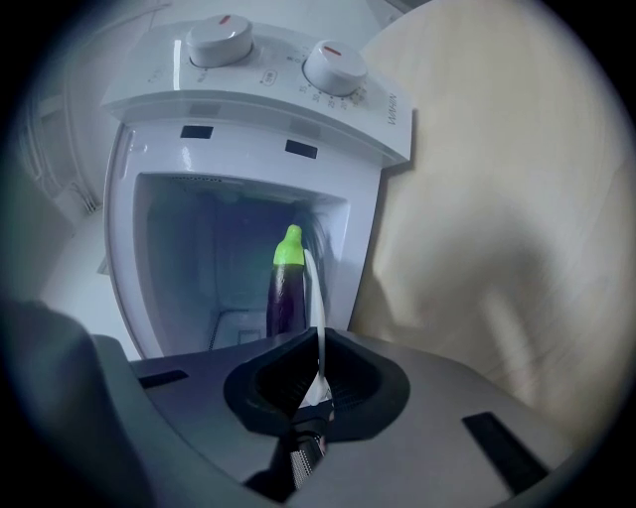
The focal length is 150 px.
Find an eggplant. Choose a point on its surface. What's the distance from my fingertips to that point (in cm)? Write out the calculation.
Where the fingertips would meet: pixel (311, 325), depth: about 10.7 cm
Eggplant: pixel (285, 299), depth: about 13.2 cm
Forward = object depth - fingertip depth = 13.2 - 10.7 = 2.5 cm
Right of the fingertips: about -2.5 cm
Down from the fingertips: about -1.3 cm
Distance = sqrt(forward^2 + right^2 + down^2) = sqrt(2.5^2 + (-2.5)^2 + (-1.3)^2) = 3.8 cm
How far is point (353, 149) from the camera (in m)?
0.11
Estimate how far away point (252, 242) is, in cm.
35.4
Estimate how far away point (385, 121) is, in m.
0.09
